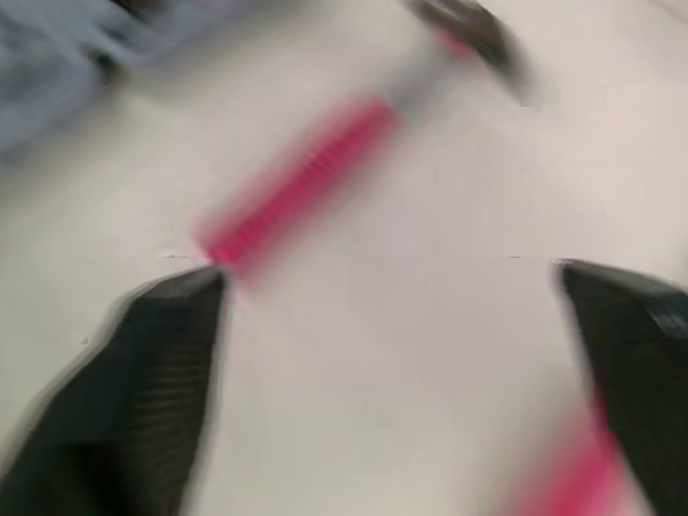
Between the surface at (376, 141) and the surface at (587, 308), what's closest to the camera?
The surface at (587, 308).

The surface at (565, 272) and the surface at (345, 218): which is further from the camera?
The surface at (345, 218).

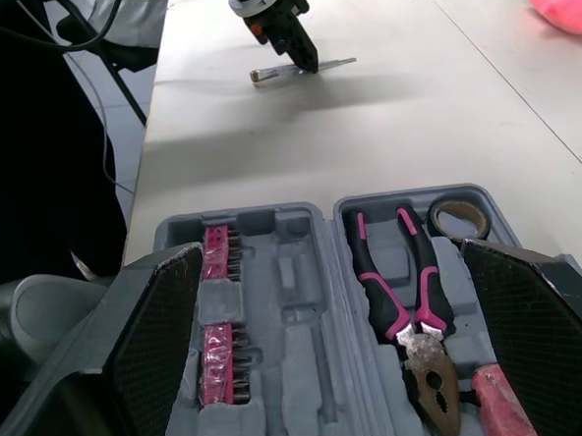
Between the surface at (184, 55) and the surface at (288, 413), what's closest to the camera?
The surface at (288, 413).

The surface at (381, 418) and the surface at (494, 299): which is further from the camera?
The surface at (381, 418).

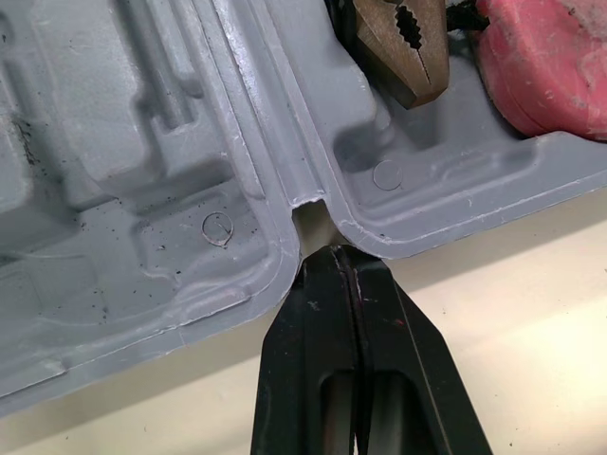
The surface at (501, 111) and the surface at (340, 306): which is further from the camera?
The surface at (501, 111).

